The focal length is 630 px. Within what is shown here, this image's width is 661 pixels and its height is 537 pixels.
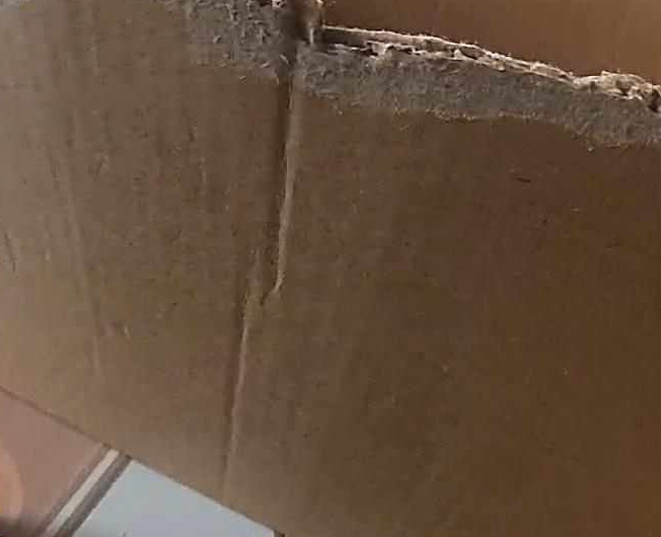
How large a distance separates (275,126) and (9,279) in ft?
0.23

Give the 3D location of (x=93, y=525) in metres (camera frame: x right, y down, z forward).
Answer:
(-0.050, 0.054, 0.118)

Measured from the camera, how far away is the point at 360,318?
8.1cm

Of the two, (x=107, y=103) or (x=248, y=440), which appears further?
(x=248, y=440)

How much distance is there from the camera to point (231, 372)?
3.87 inches

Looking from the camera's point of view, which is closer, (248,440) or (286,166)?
(286,166)

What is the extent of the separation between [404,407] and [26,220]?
0.07m

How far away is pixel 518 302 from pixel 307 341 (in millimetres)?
31

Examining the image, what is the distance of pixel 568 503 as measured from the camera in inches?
3.35

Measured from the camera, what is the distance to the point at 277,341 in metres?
0.09

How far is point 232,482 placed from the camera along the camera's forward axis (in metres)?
0.12

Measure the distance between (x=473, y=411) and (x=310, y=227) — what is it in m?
0.03

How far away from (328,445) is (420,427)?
18 mm

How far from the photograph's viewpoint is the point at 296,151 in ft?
0.23

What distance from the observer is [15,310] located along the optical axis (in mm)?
113

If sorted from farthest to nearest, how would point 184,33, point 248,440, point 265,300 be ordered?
1. point 248,440
2. point 265,300
3. point 184,33

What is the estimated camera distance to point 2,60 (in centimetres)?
7.4

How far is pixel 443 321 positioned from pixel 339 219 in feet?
0.06

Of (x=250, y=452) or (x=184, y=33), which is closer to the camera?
(x=184, y=33)

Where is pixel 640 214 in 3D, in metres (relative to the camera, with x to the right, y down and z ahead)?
(0.031, -0.007, 0.057)

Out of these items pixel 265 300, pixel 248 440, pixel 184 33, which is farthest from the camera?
pixel 248 440

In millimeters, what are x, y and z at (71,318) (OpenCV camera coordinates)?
(-47, 8, 107)

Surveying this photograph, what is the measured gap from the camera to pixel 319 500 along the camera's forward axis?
111mm
